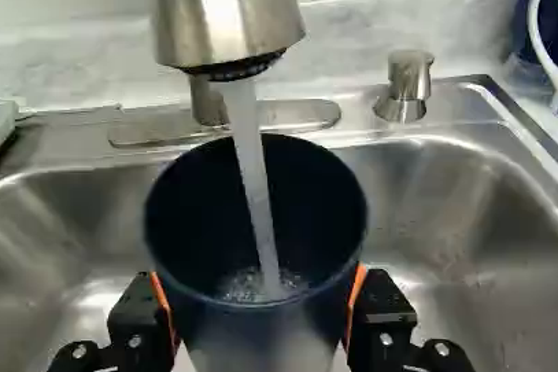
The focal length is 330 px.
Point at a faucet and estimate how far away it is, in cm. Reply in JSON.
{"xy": [402, 100], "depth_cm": 35.0}
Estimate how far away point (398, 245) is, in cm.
40.8
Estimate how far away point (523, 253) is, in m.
0.287
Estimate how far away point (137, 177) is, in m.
0.360
